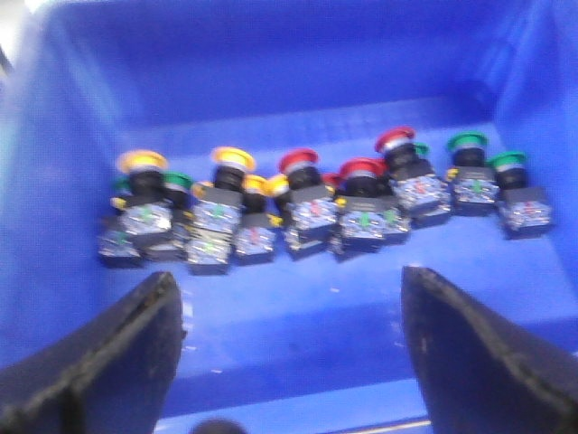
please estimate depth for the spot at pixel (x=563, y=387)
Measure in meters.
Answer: 0.062 m
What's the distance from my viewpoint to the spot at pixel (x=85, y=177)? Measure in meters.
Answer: 0.367 m
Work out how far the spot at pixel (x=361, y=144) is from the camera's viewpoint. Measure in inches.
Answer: 18.3 in
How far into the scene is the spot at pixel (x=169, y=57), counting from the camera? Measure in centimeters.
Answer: 39.5 cm
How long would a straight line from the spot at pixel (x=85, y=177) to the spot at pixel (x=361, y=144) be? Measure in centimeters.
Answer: 26.6 cm
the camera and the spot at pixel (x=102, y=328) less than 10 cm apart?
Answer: Yep
